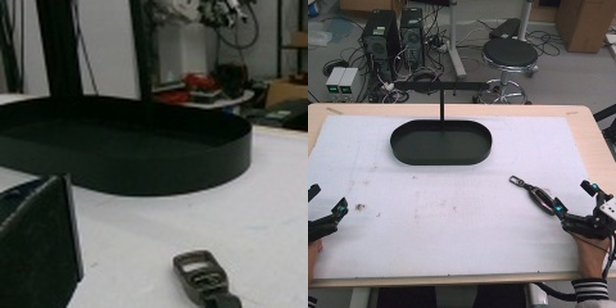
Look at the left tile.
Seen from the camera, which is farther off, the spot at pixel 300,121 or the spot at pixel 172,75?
The spot at pixel 172,75 is more distant.
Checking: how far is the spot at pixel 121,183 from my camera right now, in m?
The depth is 0.350 m.
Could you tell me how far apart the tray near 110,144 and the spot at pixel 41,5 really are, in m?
Looks like 1.268 m.
